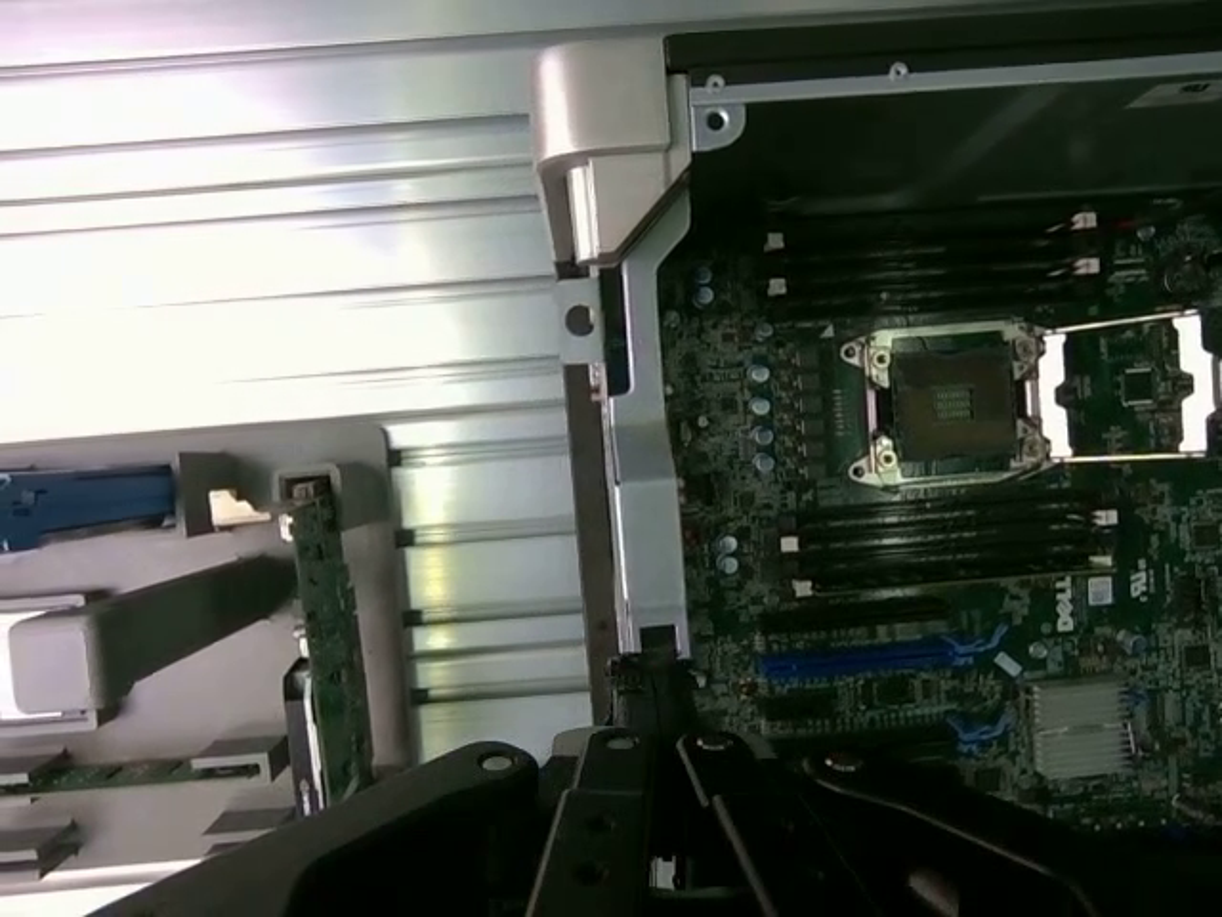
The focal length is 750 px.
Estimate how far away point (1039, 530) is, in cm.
35.4
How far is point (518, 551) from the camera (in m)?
0.37
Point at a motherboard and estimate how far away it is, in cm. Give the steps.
Position in the image: (944, 438)
Edges: (940, 213), (940, 765)
Apparent size = 765 − 213 = 552 px
Physical size ≈ 26.3 cm
Depth = focal length × physical size ÷ apparent size = 750 × 26.3 ÷ 552 = 35.7 cm
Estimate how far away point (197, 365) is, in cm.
36.9
